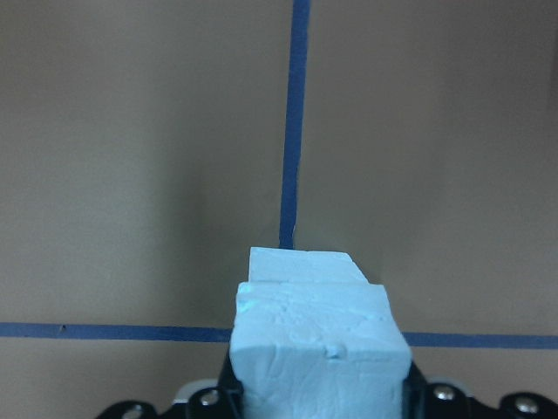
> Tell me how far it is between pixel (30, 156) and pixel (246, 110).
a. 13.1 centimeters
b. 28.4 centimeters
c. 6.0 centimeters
a
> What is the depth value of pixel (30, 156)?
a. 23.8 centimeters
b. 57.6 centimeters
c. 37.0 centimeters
a
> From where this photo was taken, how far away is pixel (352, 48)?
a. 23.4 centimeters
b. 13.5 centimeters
a
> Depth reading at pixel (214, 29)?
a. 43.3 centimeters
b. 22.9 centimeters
b
